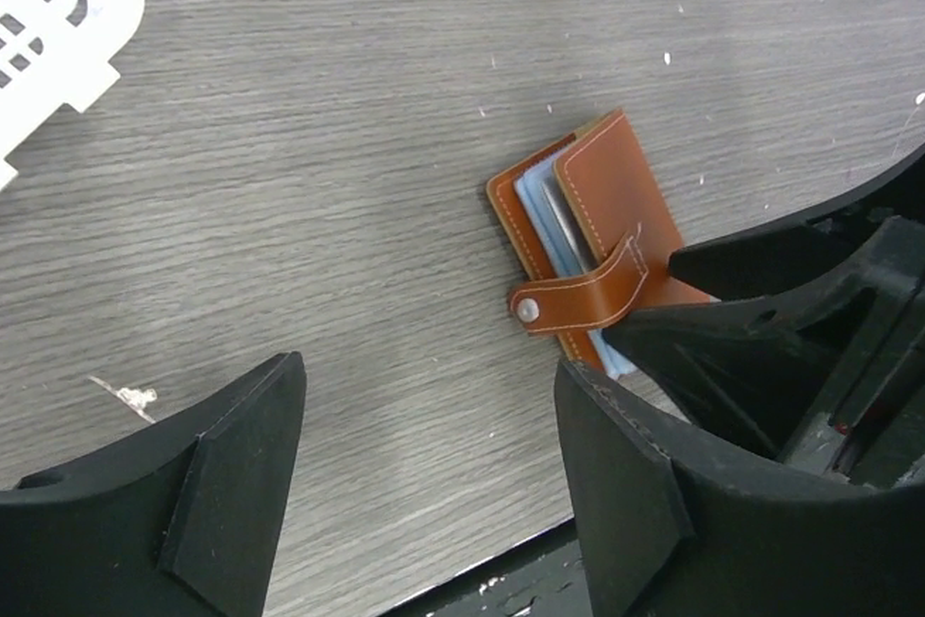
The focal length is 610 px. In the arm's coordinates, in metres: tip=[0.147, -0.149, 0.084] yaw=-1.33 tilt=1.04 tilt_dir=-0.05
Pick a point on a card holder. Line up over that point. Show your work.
Card holder: at (596, 210)
Spot straight below the gripper: (333, 366)
Error right in the image ≈ 0.087 m
Error up in the image ≈ 0.058 m
Image right, in the arm's axes = (cos(yaw), sin(yaw)) = (cos(-1.33), sin(-1.33)) = (0.238, -0.971)
Image up, in the arm's axes = (-sin(yaw), cos(yaw)) = (0.971, 0.238)
Move = error right * image right + error up * image up = 0.087 * (0.238, -0.971) + 0.058 * (0.971, 0.238) = (0.077, -0.071) m
Target = tip + move = (0.147, -0.149) + (0.077, -0.071) = (0.224, -0.220) m
Distance to move = sqrt(0.077^2 + (-0.071)^2) = 0.105 m
Already lined up (within 0.02 m)? 0.105 >= 0.02, so no
